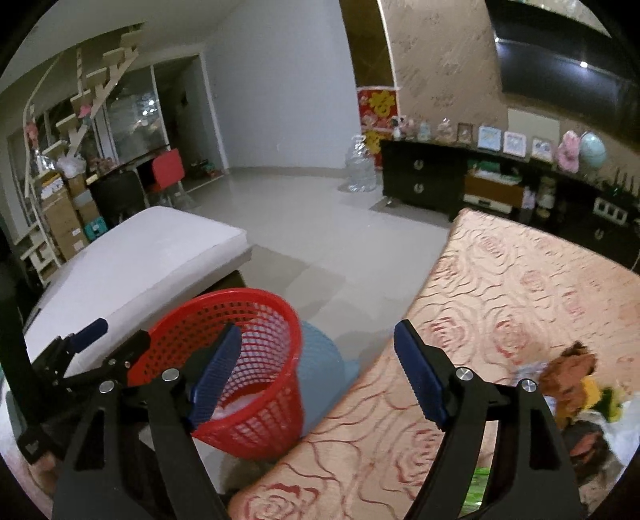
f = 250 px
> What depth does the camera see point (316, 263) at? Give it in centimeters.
Point (316, 263) sits 114.9 cm from the camera.
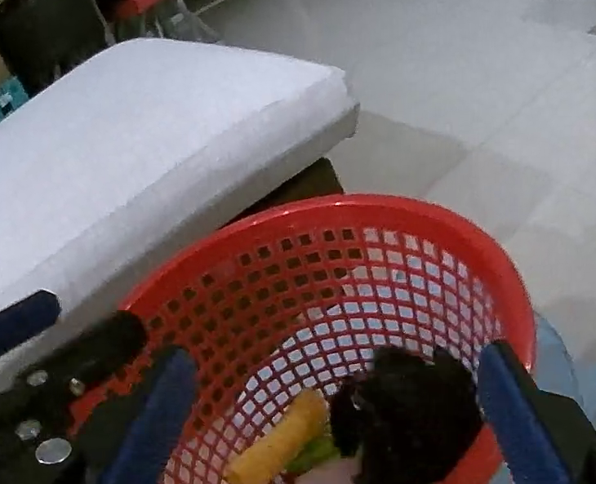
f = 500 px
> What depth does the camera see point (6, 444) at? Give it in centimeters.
Point (6, 444) sits 10.8 cm from the camera.
